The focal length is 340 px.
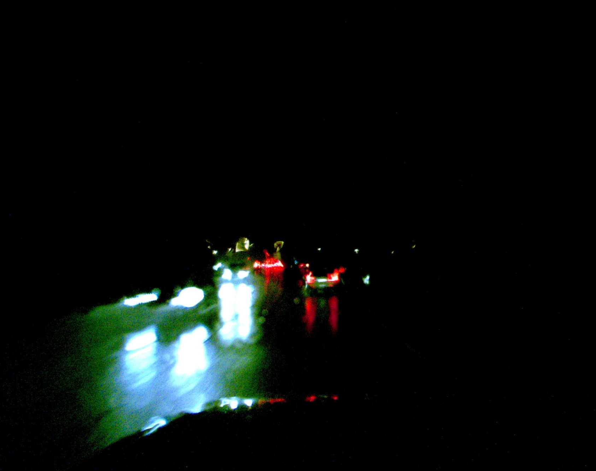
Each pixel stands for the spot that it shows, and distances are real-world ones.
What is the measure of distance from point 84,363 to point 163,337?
514 centimetres

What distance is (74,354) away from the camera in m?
6.53

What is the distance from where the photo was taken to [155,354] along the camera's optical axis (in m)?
6.22

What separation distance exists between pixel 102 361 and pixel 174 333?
5140 millimetres

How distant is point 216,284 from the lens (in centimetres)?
1270

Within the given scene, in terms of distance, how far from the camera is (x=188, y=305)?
36.5 feet

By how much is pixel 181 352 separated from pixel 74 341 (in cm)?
329

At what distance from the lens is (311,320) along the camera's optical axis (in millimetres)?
17712

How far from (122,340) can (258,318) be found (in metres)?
3.88

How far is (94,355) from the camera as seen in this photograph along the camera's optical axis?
6349mm

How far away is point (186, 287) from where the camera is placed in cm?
1134

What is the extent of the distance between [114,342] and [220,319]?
2.99 meters

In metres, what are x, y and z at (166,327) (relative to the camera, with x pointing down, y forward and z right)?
(2.91, 11.08, -4.20)

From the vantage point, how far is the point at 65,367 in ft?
18.9

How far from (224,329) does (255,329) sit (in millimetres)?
776

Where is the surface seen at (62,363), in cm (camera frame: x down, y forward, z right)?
(211, 586, -390)

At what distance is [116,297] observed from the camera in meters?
17.1

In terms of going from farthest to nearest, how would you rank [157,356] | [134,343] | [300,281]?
[300,281]
[134,343]
[157,356]

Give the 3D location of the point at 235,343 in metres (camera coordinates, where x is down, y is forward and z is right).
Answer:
(2.12, 6.79, -1.25)

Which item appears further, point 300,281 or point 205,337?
point 300,281

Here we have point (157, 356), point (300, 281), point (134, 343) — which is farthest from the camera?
point (300, 281)

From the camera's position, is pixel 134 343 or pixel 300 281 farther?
pixel 300 281

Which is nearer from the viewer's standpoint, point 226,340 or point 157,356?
point 157,356
